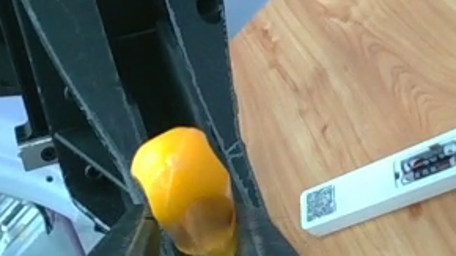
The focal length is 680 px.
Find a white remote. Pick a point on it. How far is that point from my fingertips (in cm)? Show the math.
Where the fingertips would meet: pixel (172, 219), depth ≈ 14.9 cm
White remote: pixel (439, 165), depth ≈ 47.1 cm
Forward = object depth − fingertip depth = 47.1 − 14.9 = 32.2 cm
Right of the fingertips ≈ 17.4 cm
Down from the fingertips ≈ 0.2 cm
Total distance = √(forward² + right² + down²) = √(32.2² + 17.4² + 0.2²) = 36.6 cm
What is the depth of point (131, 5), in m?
0.205
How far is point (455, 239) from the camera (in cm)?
45.9
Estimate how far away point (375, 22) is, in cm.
61.4
